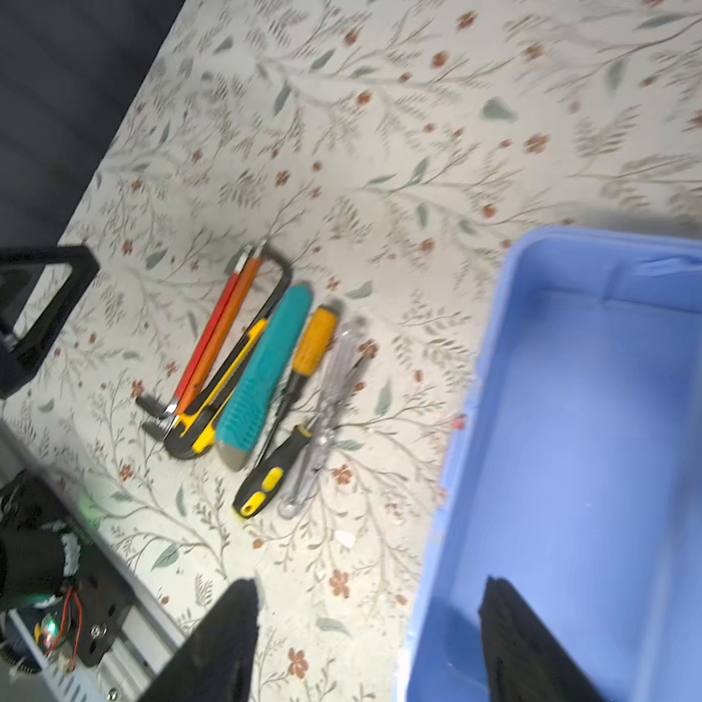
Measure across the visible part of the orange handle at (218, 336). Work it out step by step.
Physical size ~ 15.6 cm
Opposite edges: (182, 412), (258, 254)
Size in pixels = sqrt((258 - 182)**2 + (412 - 254)**2) = 175 px
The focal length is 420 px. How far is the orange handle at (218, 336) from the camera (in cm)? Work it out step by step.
Depth = focal length * physical size / size in pixels = 420 * 15.6 / 175 = 37.4 cm
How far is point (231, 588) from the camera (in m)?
0.090
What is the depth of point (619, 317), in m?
0.280
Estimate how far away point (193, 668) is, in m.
0.067
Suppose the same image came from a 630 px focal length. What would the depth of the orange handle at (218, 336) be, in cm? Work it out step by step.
Depth = focal length * physical size / size in pixels = 630 * 15.6 / 175 = 56.2 cm
